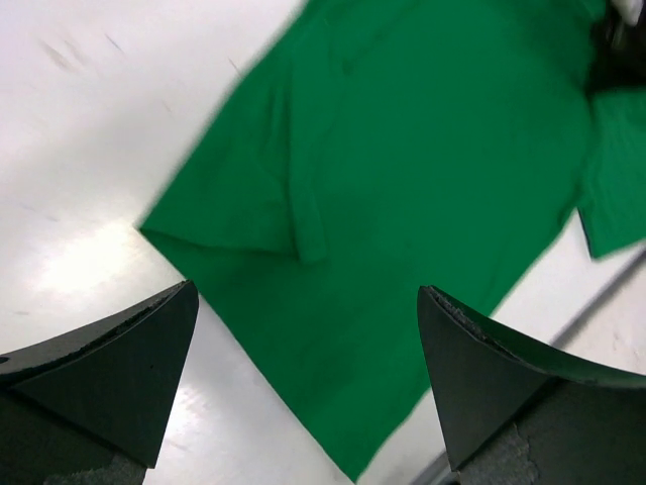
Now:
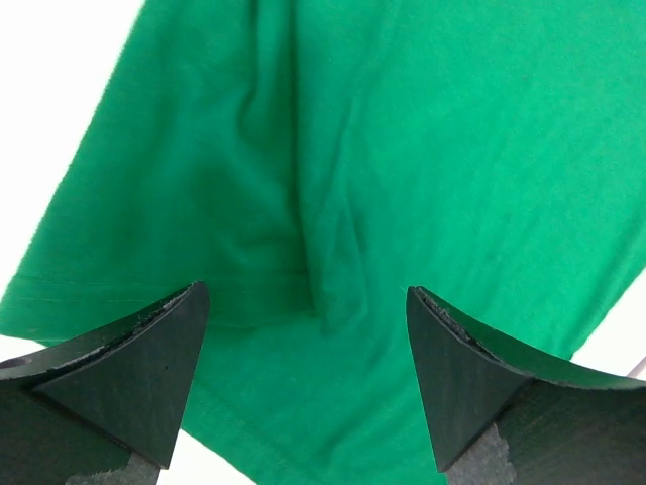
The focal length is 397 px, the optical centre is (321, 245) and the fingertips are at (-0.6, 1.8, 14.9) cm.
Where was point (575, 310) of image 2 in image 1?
[478, 289]
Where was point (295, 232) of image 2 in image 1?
[285, 205]
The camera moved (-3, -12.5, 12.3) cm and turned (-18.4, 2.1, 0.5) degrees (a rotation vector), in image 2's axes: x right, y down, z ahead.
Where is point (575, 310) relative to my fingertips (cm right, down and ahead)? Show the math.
Same point in image 1: (478, 289)
Lens distortion: small
Without the rotation = (478, 289) rotated by (18.4, -2.1, -0.5) degrees = (464, 159)
Parallax in y = 159 - 310 = -151 px
Pixels from centre = 159 - 245 = -86 px
Depth = (focal length * move down - pixels from centre * move ahead) / parallax = (397 * (-12.5) - (-86) * 12.3) / (-151) = (-4962.5 - (-1057.8)) / (-151) = -3904.7 / (-151) = 25.9 cm
Right of the camera: about 16.9 cm
Down from the camera: about 4.3 cm
From the fingertips = (right, down, depth) - fingertips = (16.9, 4.3, 25.9) - (-0.6, 1.8, 14.9) = (17.5, 2.5, 11.0) cm
Would the fingertips close on that exact spot? no
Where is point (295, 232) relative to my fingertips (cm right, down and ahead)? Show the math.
Same point in image 1: (285, 205)
Lens distortion: small
Without the rotation = (285, 205) rotated by (18.4, -2.1, -0.5) degrees = (265, 67)
Parallax in y = 67 - 232 = -165 px
Pixels from centre = 67 - 245 = -178 px
Depth = (focal length * move down - pixels from centre * move ahead) / parallax = (397 * (-12.5) - (-178) * 12.3) / (-165) = (-4962.5 - (-2189.4)) / (-165) = -2773.1 / (-165) = 16.8 cm
Right of the camera = (x - centre x) * depth / focal length = (295 - 321) * 16.8 / 397 = -1.1 cm
Down from the camera = (y - centre y) * depth / focal length = (232 - 245) * 16.8 / 397 = -0.6 cm
From the fingertips = (right, down, depth) - fingertips = (-1.1, -0.6, 16.8) - (-0.6, 1.8, 14.9) = (-0.5, -2.4, 1.9) cm
Would the fingertips close on that exact spot? no
